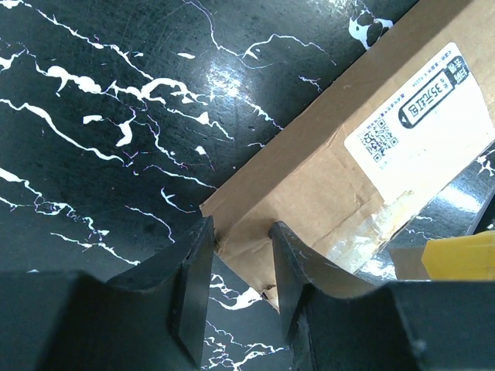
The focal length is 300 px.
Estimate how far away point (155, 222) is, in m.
0.207
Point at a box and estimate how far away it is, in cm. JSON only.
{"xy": [403, 121], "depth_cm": 15.0}
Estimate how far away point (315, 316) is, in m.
0.065
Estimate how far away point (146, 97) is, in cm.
18.7
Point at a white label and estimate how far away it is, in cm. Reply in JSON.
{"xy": [434, 125], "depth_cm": 15.4}
